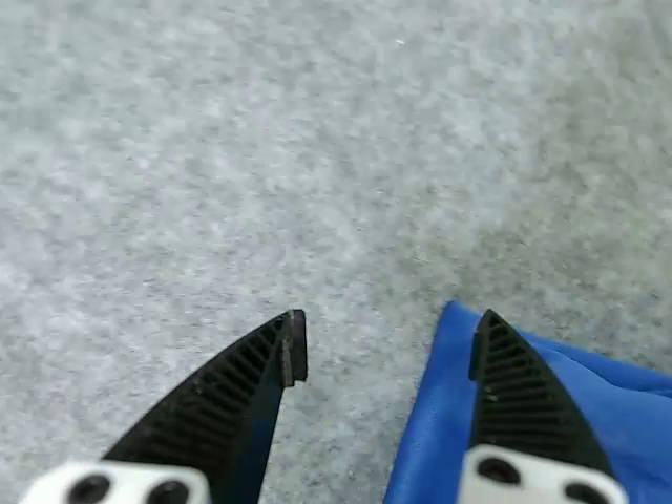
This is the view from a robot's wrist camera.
The point at (344, 326) sits 7 in from the camera.
Seen from the camera, the point at (627, 245) lies at a depth of 7 in.
In camera coordinates, the point at (130, 468) has a depth of 3 in.
The point at (667, 161) and the point at (383, 359) sit about 5 in from each other.
The z-distance from the camera to the point at (383, 359) is 7 in.
When the point at (408, 365) and the point at (578, 474) are compared by camera distance, the farther is the point at (408, 365).
Straight-line distance, the point at (578, 474) to the point at (408, 365): 5 in.
